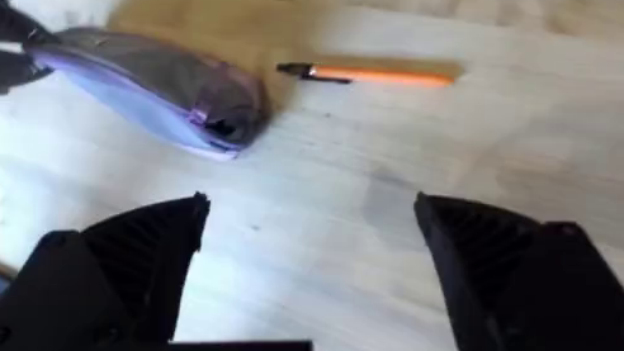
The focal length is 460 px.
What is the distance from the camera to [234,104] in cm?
38.6

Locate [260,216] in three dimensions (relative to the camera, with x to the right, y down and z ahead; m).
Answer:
(-0.048, 0.037, 0.428)

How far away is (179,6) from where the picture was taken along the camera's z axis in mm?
454

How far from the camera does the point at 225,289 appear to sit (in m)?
0.45

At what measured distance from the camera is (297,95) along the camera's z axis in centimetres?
41.1

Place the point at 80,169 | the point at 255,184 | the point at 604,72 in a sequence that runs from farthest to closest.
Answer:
1. the point at 80,169
2. the point at 255,184
3. the point at 604,72

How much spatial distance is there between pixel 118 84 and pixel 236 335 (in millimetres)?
253

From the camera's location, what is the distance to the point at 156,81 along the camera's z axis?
35.8cm

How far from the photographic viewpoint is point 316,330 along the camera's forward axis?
413 mm

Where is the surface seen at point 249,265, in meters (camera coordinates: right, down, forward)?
(-0.059, 0.085, 0.435)

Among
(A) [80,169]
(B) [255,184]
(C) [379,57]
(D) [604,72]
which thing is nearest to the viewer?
(D) [604,72]

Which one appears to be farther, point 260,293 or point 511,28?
point 260,293

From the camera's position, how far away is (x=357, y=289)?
1.302 ft

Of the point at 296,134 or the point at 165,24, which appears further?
the point at 165,24

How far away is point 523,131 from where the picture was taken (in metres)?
0.34

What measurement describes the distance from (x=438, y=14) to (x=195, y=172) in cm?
26.2

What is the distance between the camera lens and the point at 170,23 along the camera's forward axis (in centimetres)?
45.9

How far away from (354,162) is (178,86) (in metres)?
0.16

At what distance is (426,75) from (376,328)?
21.3 cm

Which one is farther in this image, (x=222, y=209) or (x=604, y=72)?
(x=222, y=209)

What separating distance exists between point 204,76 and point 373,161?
0.16 m

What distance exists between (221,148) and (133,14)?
8.04 inches

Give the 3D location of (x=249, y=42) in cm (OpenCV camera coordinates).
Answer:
(-5.8, -12.3, 42.7)
